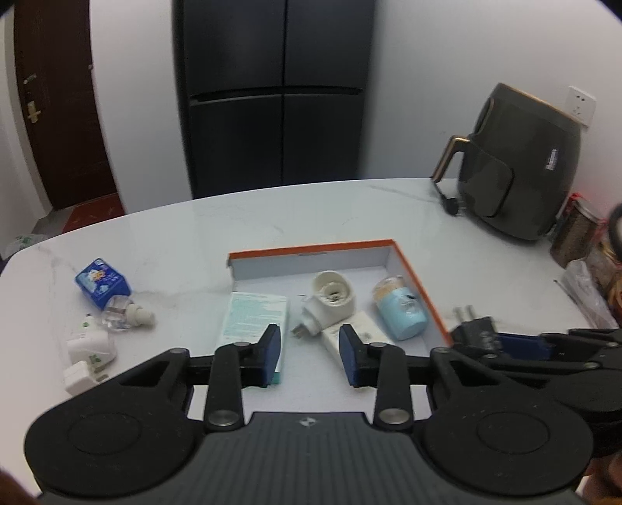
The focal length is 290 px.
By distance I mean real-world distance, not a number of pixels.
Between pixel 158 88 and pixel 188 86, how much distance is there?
13.1 cm

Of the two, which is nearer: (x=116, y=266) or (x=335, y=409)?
(x=335, y=409)

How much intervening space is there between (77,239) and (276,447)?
0.608 m

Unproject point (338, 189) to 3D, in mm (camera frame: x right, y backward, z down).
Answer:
(57, -592, -159)

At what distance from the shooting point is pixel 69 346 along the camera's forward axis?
0.231 meters

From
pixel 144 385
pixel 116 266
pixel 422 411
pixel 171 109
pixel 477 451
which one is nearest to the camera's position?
pixel 477 451

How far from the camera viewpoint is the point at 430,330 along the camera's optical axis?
317 mm

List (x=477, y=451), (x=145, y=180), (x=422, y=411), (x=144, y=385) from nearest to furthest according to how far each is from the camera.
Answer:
(x=477, y=451), (x=144, y=385), (x=422, y=411), (x=145, y=180)

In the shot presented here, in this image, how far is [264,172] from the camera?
1.333 m

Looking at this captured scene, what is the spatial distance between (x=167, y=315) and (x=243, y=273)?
0.118m

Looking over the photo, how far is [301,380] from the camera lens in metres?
0.291

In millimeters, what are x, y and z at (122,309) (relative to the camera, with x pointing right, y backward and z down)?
(-237, -308, 55)

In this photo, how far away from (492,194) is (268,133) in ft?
3.323

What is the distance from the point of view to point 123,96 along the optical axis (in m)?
0.828

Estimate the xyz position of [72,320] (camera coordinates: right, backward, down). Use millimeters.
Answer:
(-347, -313, 80)

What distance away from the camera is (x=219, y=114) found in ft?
3.489

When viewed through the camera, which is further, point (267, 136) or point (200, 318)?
point (267, 136)

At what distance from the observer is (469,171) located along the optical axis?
1.701ft

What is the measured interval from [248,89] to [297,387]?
1184 mm

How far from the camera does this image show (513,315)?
366 millimetres

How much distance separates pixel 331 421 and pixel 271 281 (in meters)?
0.337

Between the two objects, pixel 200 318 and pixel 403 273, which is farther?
pixel 403 273

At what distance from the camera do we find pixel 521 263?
1.501 feet
